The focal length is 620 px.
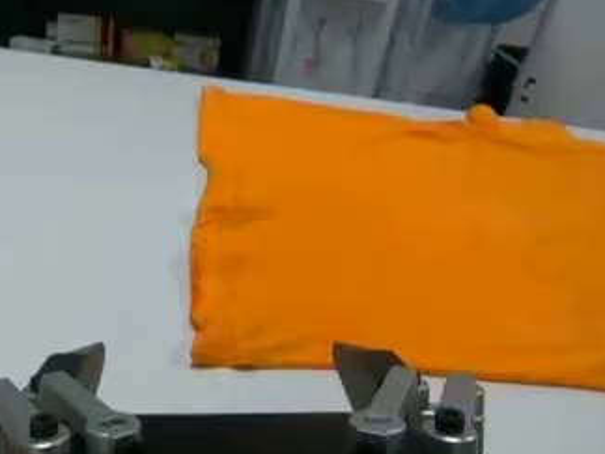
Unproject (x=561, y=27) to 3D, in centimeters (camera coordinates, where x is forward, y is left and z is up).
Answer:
(216.1, -82.5, 65.1)

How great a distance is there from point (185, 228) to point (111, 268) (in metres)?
0.07

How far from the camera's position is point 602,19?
85.57 inches

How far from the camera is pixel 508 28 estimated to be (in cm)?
211.3

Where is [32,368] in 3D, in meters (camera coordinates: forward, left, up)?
(0.292, 0.135, -0.072)

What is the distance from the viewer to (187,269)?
0.40 metres

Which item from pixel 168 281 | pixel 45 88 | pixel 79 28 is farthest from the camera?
pixel 79 28

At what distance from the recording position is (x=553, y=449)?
1.103ft

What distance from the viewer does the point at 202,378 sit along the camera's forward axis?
0.32 meters

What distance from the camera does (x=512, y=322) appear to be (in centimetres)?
42.4

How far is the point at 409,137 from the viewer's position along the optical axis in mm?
698

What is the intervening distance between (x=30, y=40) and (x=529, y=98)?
1669 millimetres

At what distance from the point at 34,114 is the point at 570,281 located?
0.48 metres

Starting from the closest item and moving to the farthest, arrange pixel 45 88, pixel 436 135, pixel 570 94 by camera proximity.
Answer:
pixel 45 88 → pixel 436 135 → pixel 570 94

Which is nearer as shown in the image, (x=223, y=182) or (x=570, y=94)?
(x=223, y=182)

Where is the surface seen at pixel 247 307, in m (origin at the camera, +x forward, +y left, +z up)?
(0.371, 0.034, -0.048)

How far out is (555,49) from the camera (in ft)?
7.21

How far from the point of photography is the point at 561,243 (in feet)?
1.78

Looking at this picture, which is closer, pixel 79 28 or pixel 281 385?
pixel 281 385

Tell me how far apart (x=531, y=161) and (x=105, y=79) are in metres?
0.48

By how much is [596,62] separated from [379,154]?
1896 millimetres

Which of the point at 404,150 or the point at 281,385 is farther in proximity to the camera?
the point at 404,150

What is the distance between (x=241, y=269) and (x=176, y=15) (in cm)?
172.8
